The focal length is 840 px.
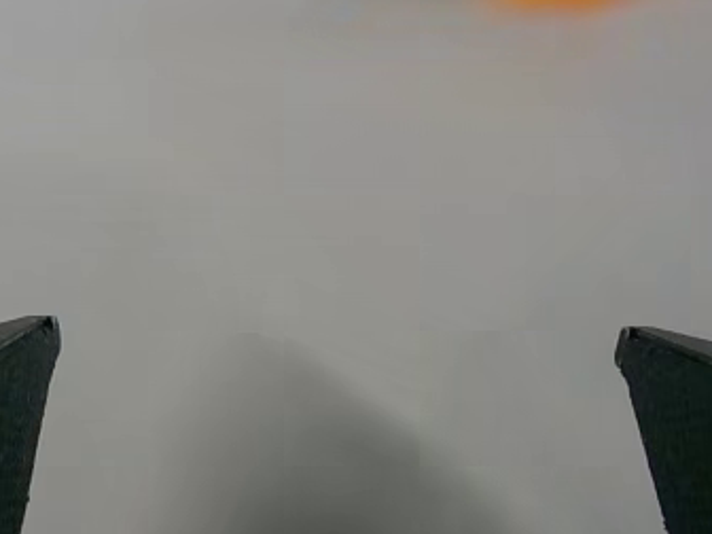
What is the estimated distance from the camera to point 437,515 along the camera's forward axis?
114mm

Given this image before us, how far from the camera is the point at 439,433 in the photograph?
0.396ft

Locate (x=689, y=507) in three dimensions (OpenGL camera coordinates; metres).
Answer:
(0.034, -0.025, -0.088)

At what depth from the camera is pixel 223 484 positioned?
0.114 metres

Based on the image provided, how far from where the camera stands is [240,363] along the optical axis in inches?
5.18

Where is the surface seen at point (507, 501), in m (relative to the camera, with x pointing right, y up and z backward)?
(0.020, -0.031, -0.111)

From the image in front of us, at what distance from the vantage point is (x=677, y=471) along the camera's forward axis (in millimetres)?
90

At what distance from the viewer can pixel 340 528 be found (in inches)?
4.44

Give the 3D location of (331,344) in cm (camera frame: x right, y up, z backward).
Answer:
(-0.4, -1.3, -13.5)

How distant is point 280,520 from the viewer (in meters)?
0.112

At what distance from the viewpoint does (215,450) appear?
0.118 m

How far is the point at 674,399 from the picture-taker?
9.1 cm
